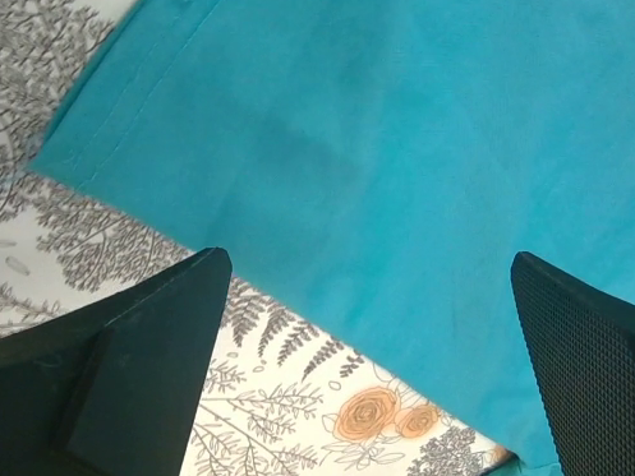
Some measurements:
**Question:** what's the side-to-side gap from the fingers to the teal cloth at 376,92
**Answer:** 3 millimeters to the right.

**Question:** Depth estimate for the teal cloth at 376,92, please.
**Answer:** Roughly 200 millimeters.

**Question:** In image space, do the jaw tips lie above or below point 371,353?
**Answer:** Above.

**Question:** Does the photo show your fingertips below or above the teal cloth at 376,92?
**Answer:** Below.

